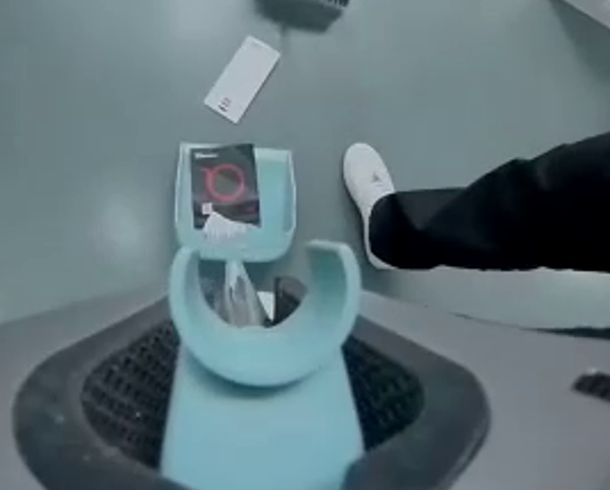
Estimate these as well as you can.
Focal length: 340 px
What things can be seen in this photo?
A teal scoop like a dustpan holding a dark flat item and a scrap of white, a white card on the floor, a teal C-shaped piece, dark mesh, and a person's leg and shoe.

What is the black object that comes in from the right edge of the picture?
It is a person's leg in black trousers.

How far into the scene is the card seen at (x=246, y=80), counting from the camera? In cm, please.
72.5cm or so.

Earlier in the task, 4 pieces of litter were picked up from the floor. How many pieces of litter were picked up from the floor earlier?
4 pieces

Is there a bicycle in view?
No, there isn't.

